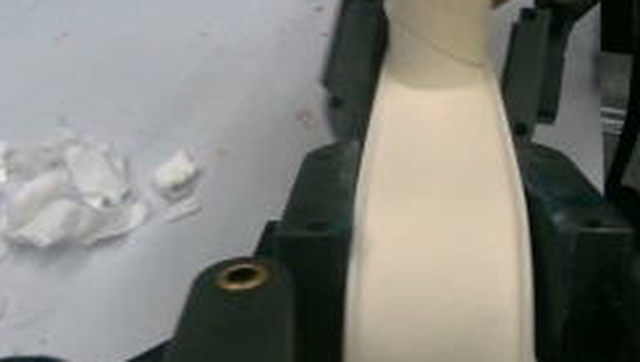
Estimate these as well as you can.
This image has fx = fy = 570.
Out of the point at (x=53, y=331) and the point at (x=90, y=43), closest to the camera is the point at (x=53, y=331).
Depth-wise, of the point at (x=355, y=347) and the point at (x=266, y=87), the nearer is the point at (x=355, y=347).
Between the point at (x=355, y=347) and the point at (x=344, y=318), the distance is 0.6 centimeters.
